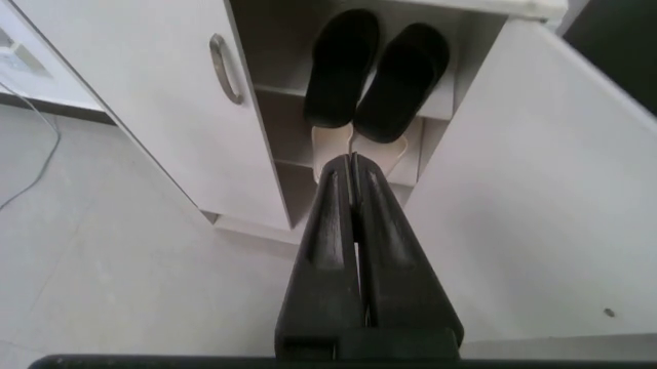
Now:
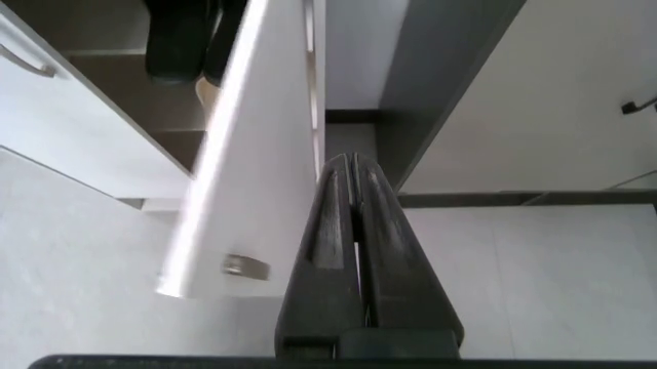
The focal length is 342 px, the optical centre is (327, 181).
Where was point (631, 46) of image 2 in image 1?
out of view
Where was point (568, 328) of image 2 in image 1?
out of view
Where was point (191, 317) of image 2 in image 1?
[237, 342]
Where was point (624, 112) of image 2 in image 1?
out of view
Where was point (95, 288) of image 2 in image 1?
[155, 291]
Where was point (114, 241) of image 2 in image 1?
[182, 250]
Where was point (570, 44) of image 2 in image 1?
out of view
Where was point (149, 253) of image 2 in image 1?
[211, 269]
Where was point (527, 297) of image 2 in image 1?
out of view
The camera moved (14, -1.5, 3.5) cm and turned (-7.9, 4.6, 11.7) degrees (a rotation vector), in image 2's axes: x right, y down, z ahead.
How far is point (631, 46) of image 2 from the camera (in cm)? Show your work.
In image 1: out of view, so can't triangulate
Estimated depth ≈ 38.5 cm
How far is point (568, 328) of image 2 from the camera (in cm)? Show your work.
In image 1: out of view, so can't triangulate
Estimated depth ≈ 96.1 cm
